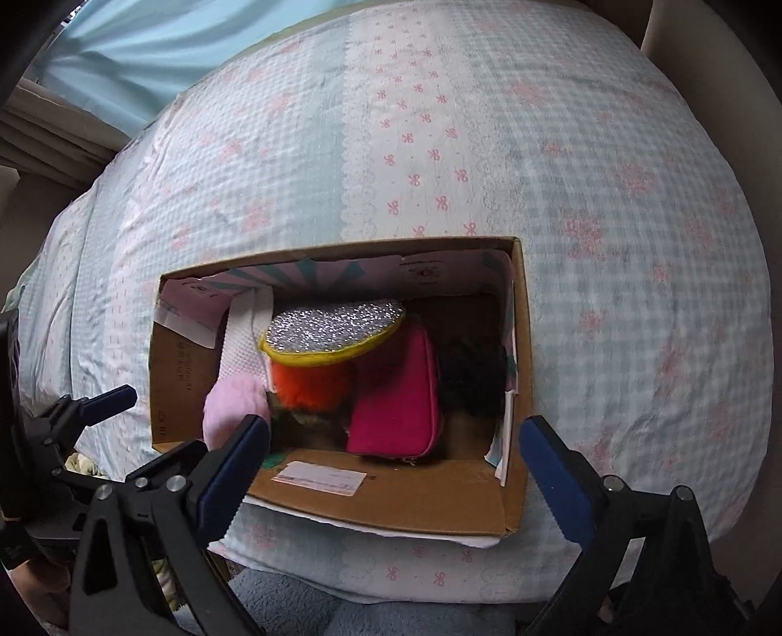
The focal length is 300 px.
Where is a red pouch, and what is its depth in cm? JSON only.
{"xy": [395, 422], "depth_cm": 20.2}
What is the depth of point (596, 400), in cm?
20.7
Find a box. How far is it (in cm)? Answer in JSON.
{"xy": [465, 500], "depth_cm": 16.2}
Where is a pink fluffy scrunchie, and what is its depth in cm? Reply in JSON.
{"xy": [237, 396], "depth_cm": 21.8}
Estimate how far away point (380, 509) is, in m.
0.159
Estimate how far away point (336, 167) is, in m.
0.300
